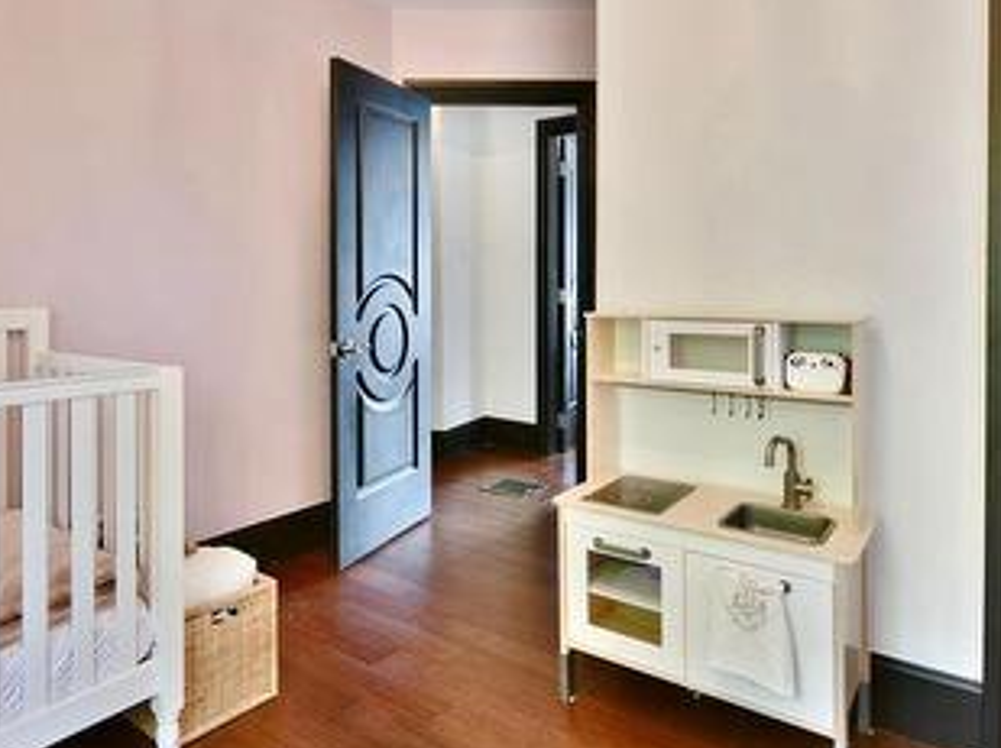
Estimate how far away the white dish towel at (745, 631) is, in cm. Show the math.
Edges: (750, 568), (750, 686)
Actual size: about 25.0 cm
Size in the image = 686 - 568 = 118 px
Focal length: about 760 px
Distance from the camera = focal length * actual size / size in the image = 760 * 25.0 / 118 = 161.0 cm
